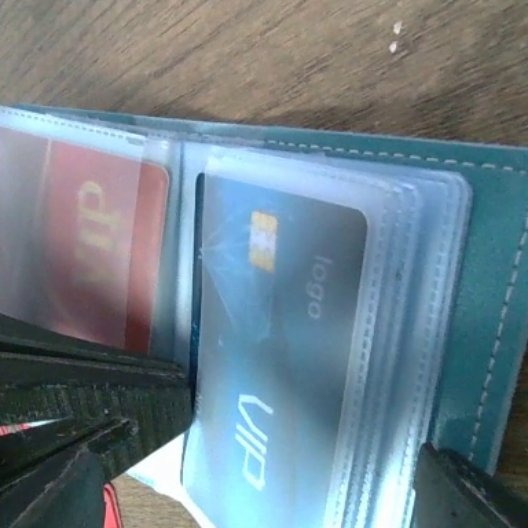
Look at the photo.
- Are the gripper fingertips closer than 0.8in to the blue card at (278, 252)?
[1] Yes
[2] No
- [2]
